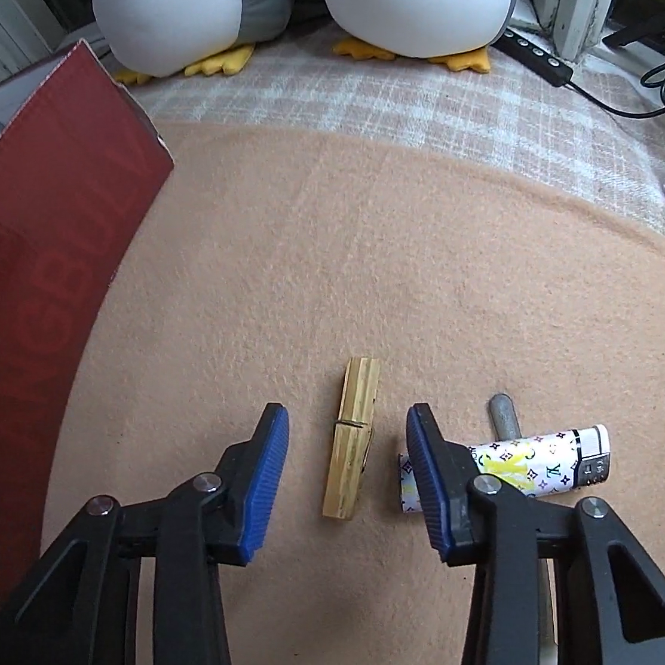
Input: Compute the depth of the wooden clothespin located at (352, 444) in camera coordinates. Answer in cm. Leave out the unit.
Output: 12
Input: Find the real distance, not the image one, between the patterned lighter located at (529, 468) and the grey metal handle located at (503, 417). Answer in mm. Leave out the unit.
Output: 24
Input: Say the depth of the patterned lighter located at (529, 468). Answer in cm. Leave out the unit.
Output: 11
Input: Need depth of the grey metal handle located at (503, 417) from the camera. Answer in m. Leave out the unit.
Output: 0.13
